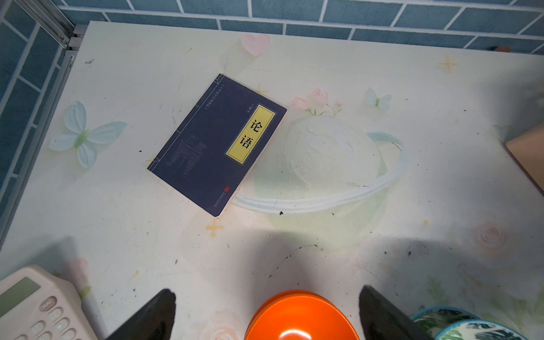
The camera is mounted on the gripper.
What lateral correction lines the TCP up with the dark book at (217, 143) in mm? Answer in a sentence.
The arm's lateral step to align the jaws with the dark book at (217, 143) is 73 mm left.
Is the dark book at (217, 143) still farther away than 90 mm along the line the tool tip is pointing? (yes/no)
yes
